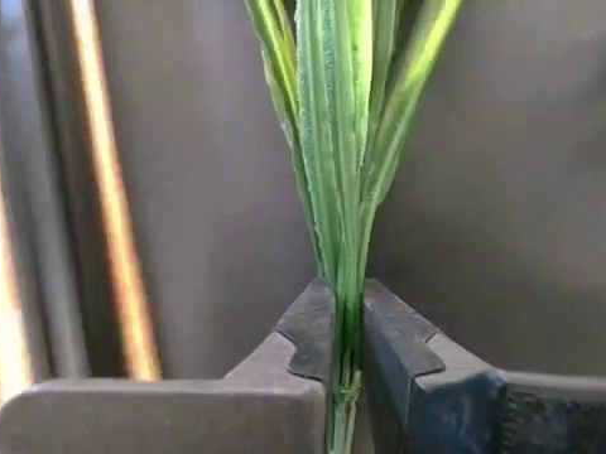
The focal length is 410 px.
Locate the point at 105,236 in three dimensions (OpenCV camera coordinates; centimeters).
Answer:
(-5.8, 0.3, 12.1)

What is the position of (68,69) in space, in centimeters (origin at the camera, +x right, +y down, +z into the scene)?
(-7.0, -4.7, 12.3)

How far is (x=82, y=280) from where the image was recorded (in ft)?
0.39

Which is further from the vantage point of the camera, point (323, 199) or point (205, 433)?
point (323, 199)

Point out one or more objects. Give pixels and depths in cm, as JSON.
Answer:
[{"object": "green stem", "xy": [342, 296], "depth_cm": 9.2}]

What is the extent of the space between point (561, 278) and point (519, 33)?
2.45 inches

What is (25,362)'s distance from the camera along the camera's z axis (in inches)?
4.61

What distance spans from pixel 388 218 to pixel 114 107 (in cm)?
8.9

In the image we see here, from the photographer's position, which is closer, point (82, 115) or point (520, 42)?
point (520, 42)

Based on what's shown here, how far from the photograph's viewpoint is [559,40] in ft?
0.33

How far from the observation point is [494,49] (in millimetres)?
103

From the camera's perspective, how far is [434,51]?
98 millimetres

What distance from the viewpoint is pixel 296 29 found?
100mm

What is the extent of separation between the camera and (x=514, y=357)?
102 millimetres

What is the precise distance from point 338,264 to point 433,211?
3.0 cm

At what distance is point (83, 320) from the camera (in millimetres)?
118

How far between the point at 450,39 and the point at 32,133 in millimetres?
118

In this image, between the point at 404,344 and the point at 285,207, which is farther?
the point at 285,207
